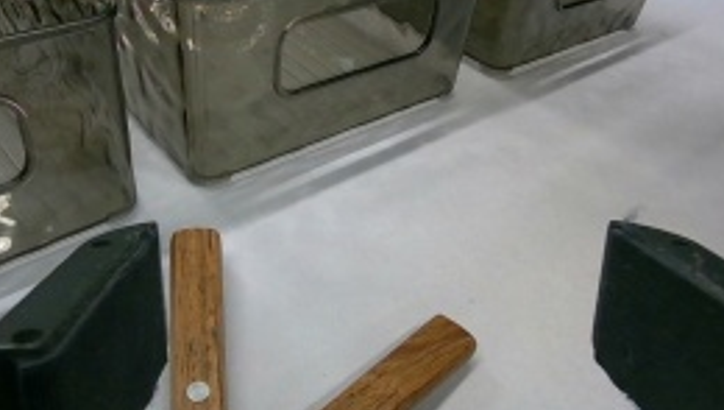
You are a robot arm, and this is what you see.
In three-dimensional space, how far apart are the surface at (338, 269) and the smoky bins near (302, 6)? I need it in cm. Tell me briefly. Approximately 9.2 cm.
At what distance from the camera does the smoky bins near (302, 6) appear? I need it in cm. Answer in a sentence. The depth is 21.1 cm.
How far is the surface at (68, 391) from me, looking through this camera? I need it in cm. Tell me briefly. 6.5 cm from the camera.
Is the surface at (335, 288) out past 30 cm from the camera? nope
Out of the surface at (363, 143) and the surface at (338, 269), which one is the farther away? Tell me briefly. Probably the surface at (363, 143).
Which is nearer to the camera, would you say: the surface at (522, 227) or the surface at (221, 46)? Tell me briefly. The surface at (221, 46).
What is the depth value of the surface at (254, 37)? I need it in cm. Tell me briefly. Somewhere near 20.6 cm.
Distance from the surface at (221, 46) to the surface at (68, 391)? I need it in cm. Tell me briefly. 15.4 cm
